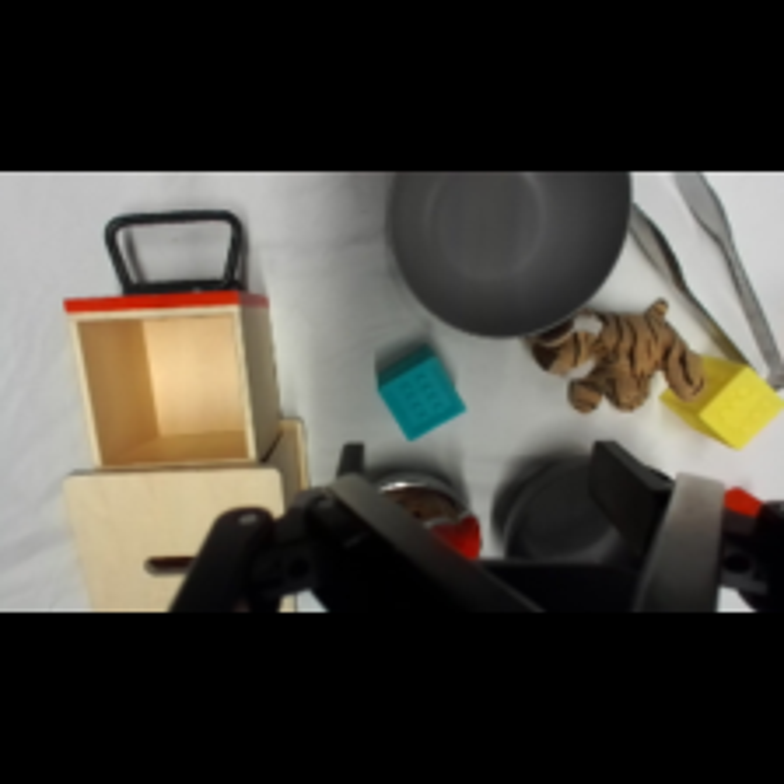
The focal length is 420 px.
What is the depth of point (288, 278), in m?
0.371
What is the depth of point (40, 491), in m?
0.412
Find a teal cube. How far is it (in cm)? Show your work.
Location: (418, 390)
Edges: (393, 409), (448, 378)
Size in the image = √((448 - 393)² + (409 - 378)²) = 63 px
Real size ≈ 5.3 cm
Distance from the camera = focal length · real size / size in the image = 420 · 5.3 / 63 = 35.3 cm
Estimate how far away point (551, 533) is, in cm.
43.9
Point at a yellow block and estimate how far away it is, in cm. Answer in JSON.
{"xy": [736, 404], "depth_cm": 36.8}
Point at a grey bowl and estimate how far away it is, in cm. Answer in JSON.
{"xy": [495, 253], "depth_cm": 37.2}
